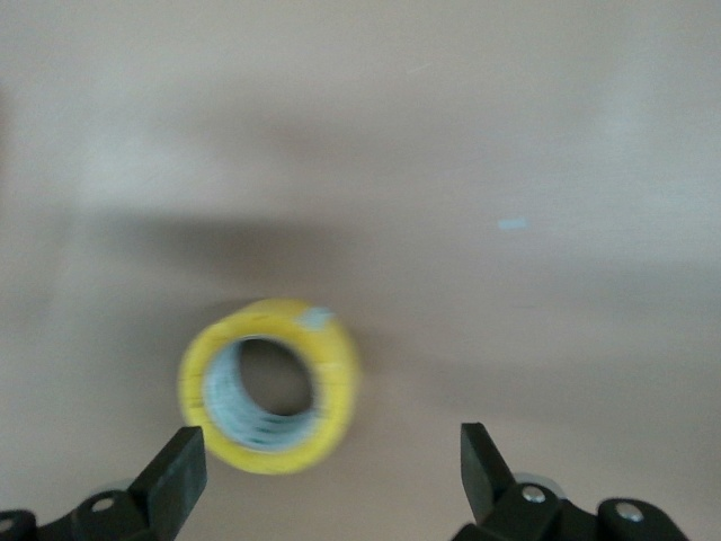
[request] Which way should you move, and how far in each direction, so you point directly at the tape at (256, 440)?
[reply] Left by 2.3 inches; down by 2.5 inches
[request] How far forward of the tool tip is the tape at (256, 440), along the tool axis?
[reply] Roughly 4.5 inches
